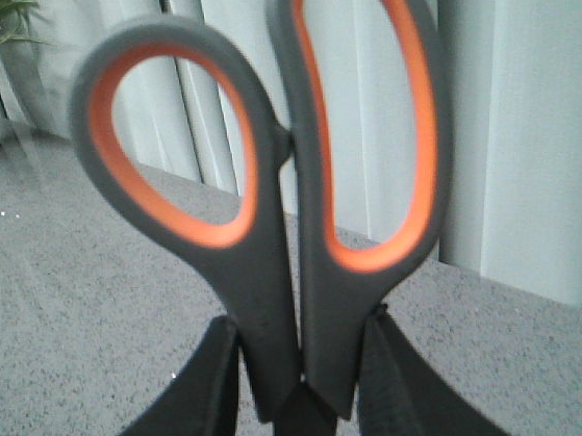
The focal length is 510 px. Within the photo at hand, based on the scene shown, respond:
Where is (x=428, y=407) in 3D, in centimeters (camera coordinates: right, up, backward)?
(2.0, -2.8, -7.6)

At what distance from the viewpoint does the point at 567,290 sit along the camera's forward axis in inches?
16.02

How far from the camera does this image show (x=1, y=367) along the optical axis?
16.38 inches

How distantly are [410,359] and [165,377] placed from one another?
33.3cm

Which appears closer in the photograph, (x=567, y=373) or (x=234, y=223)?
(x=234, y=223)

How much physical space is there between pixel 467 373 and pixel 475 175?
16.1cm

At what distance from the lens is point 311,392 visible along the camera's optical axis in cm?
11.5

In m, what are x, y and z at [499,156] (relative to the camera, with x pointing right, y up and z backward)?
(0.158, 0.047, -0.386)

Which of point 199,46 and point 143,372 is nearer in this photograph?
point 199,46

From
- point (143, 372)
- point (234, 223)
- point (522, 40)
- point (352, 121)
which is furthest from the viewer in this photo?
point (352, 121)

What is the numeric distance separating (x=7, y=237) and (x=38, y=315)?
19.0 centimetres

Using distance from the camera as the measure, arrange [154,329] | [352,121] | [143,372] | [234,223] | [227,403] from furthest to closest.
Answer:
[352,121]
[154,329]
[143,372]
[234,223]
[227,403]

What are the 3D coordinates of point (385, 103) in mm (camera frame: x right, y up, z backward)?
(80, 96, -428)

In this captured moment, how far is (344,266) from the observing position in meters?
0.106

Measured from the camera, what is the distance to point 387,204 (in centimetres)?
48.4

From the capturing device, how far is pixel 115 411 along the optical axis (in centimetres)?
36.4

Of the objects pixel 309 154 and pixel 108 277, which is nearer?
pixel 309 154

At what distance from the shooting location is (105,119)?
0.312 feet

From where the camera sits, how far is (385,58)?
1.343 feet

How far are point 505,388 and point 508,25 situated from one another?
0.243 m

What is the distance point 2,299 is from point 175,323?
18.9 cm

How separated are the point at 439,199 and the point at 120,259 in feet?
1.609

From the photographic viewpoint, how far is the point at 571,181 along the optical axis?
1.196ft
